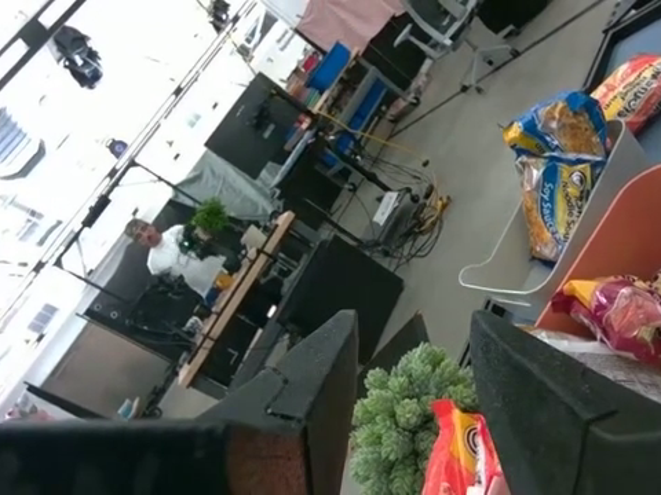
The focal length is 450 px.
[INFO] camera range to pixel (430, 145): 4.01m
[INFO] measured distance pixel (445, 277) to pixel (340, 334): 2.44m
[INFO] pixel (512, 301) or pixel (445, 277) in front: pixel (512, 301)
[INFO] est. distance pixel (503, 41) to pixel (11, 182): 4.32m
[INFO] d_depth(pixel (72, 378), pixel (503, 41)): 0.60m
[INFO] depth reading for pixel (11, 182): 3.88m
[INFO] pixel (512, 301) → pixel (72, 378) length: 4.94m
